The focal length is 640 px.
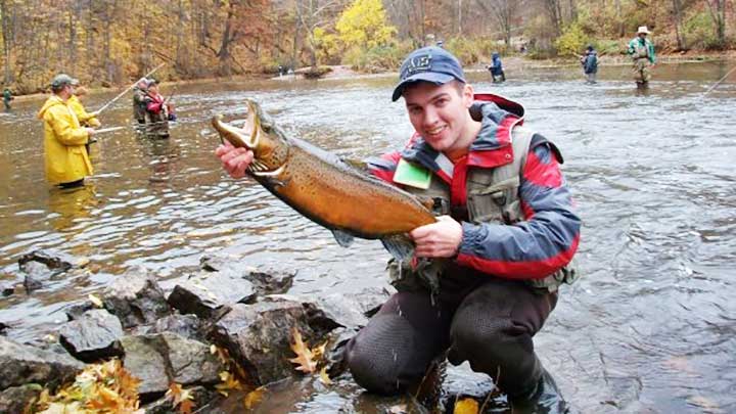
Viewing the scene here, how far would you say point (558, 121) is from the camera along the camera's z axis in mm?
15812

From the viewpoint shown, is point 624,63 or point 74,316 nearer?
point 74,316

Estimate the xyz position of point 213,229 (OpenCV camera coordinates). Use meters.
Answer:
(-1.90, 0.28, 7.90)

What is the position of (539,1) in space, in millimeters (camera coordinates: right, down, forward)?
(15529, -18635, 58406)

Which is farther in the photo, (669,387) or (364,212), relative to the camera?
(669,387)

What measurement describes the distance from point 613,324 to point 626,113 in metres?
12.7

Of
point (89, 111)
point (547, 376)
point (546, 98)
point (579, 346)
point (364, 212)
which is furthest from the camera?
point (89, 111)

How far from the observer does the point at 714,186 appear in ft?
26.8

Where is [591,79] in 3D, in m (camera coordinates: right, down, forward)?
(9.01, -5.15, 25.97)

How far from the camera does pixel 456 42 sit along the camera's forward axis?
5522 cm

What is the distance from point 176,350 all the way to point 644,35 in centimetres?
2076

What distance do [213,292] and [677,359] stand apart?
3.20 m

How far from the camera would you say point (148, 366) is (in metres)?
3.71

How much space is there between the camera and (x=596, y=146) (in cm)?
1204

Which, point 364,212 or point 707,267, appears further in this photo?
point 707,267

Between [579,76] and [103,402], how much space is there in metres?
30.7

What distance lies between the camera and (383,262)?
6.32m

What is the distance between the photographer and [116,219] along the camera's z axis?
8633mm

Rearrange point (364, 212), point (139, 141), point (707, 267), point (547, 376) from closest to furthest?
point (364, 212) → point (547, 376) → point (707, 267) → point (139, 141)

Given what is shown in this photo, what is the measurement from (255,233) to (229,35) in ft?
217

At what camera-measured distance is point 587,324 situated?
15.3ft

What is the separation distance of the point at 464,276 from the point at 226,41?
228ft

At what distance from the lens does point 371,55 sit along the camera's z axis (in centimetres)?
6003
